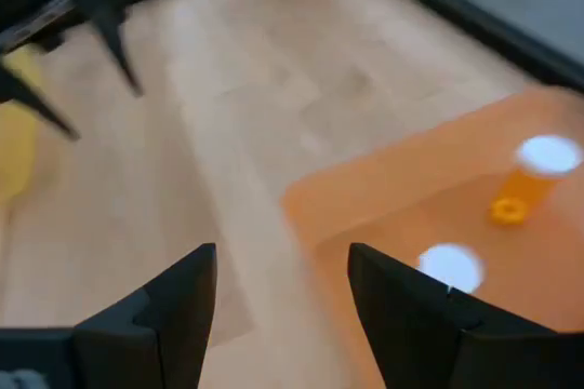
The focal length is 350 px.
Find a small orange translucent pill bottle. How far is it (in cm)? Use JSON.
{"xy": [551, 155], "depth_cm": 18.6}
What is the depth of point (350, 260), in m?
0.104
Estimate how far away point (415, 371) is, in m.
0.071
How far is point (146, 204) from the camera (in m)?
0.309
